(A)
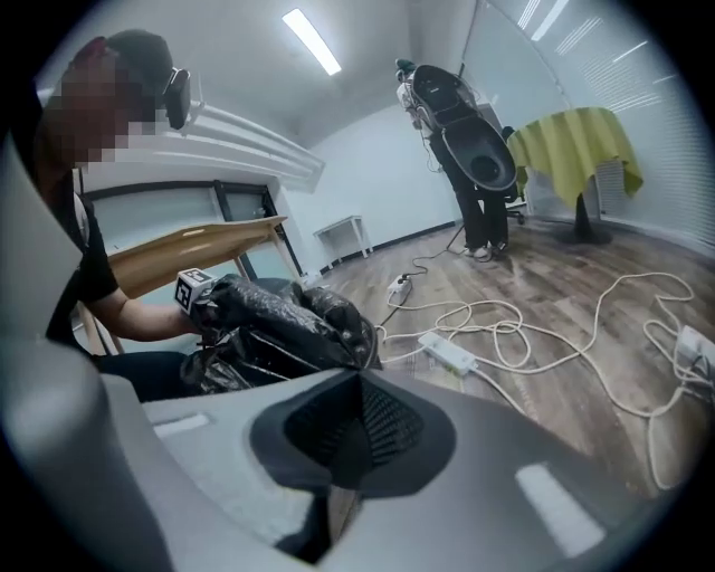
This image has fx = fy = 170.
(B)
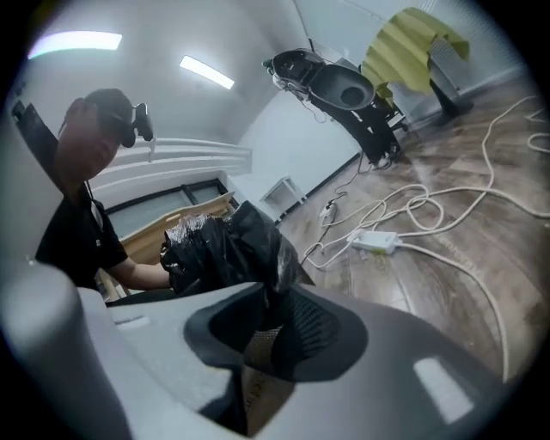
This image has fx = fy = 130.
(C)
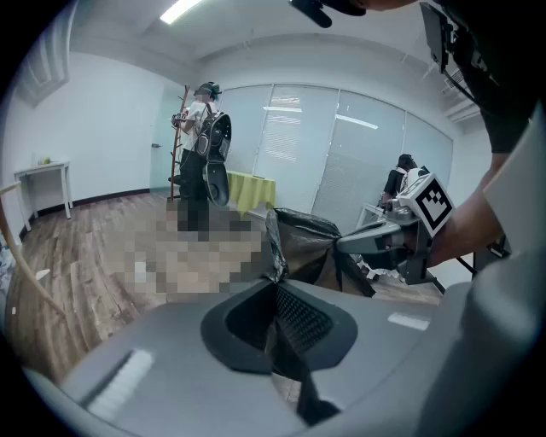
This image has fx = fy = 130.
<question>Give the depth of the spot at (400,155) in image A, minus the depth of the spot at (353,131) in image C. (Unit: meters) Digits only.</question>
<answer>1.0</answer>
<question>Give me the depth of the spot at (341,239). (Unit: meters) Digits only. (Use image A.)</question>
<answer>3.4</answer>
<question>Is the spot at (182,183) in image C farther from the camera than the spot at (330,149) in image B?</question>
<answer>No</answer>
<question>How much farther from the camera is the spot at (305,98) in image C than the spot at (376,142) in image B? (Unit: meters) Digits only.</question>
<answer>0.8</answer>
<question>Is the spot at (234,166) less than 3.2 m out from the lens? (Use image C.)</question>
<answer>Yes</answer>
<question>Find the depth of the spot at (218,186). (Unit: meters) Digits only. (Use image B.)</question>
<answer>2.9</answer>
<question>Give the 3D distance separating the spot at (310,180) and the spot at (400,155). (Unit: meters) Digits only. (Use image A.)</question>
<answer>1.9</answer>
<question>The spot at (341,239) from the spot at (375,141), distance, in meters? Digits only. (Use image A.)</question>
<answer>2.0</answer>
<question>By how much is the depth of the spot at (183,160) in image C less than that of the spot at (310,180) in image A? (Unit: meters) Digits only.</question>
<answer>2.1</answer>
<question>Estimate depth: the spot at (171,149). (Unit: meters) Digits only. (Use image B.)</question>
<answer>1.5</answer>
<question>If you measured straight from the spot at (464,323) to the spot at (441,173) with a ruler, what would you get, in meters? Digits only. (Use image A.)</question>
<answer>3.1</answer>
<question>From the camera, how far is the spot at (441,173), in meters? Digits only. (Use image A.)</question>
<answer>2.5</answer>
